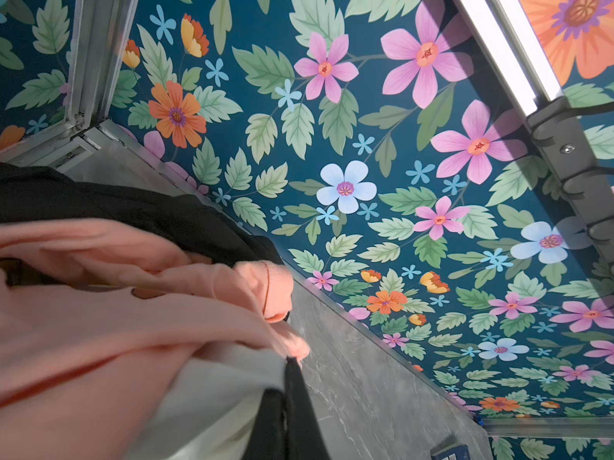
### How far does the camera sit from point (98,123)? Use centimetres. A rough figure will do. Tell me briefly.
Looks like 37 cm.

### How far into the scene is point (494,370), counting from the camera? Use centimetres. A rough figure will do. Tell me briefly.
That's 64 cm.

### In three-dimensional space, how far apart are point (98,123) and point (94,77)? Use centimetres. A rough figure will do. Tell me briefly.
I'd say 7 cm.

### From where this photo was taken, how far away is point (184,149)? Use centimetres. A rough figure will do. Tell me briefly.
Point (184,149) sits about 39 cm away.

### Point (494,370) from point (563,200), distance? Use centimetres. A rough figure will do. Tell me briefly.
About 47 cm.

### Range to point (94,77)? Use centimetres. A rough figure will do. Tell me briefly.
I'd estimate 32 cm.

### Hey, which is nearer the camera, point (563,200) or point (461,442)? Tell me briefly.
Closer: point (563,200)

### Is point (133,152) more distant from the camera than 17 cm? (Y/N)
Y

